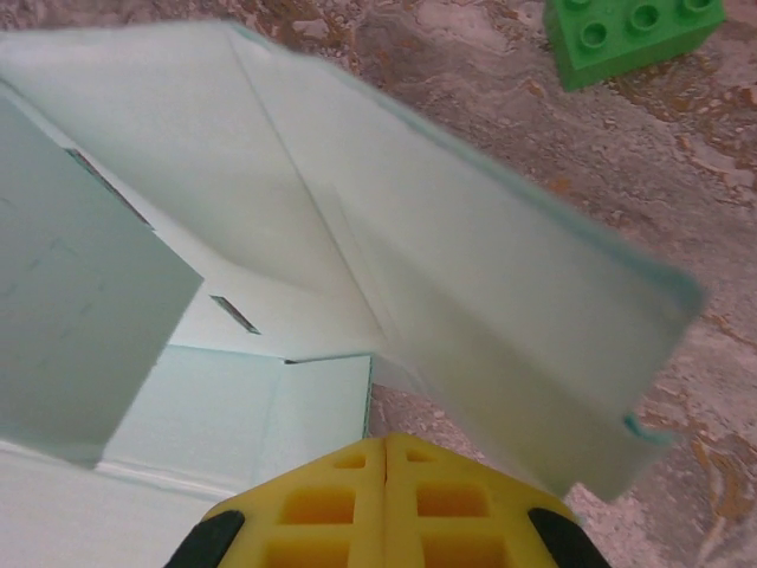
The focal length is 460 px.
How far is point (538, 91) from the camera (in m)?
0.178
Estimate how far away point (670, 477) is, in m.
0.166
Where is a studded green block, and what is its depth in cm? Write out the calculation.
Pixel: (627, 36)
Edge pixels: (550, 45), (699, 45)
Size in pixels = 699 − 550 = 149 px
True size ≈ 5.0 cm
Distance = focal length × true size ÷ size in pixels = 460 × 5.0 ÷ 149 = 15.4 cm
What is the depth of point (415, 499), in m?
0.069
